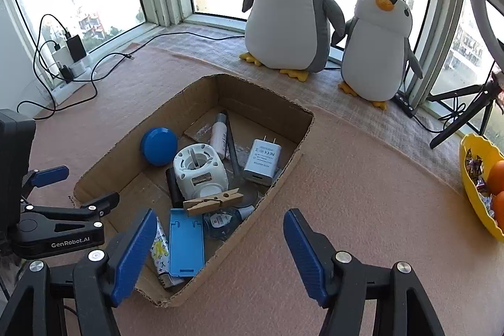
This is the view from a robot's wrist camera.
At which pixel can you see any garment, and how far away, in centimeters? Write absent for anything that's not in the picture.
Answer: absent
How long is the white charger at pixel x=262, y=160? A rough figure will do. Write absent for anything that's not in the picture.
Answer: 5 centimetres
Give a pixel on a blue phone stand, and its distance along the optical axis in centimeters. Write absent for anything that's not in the picture.
Answer: x=186, y=242, 22 centimetres
Give the pixel coordinates of a blue disc. Write absent for anything that's not in the picture.
Answer: x=159, y=145
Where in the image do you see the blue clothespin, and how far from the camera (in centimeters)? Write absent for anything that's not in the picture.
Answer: absent
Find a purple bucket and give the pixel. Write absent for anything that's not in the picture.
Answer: absent
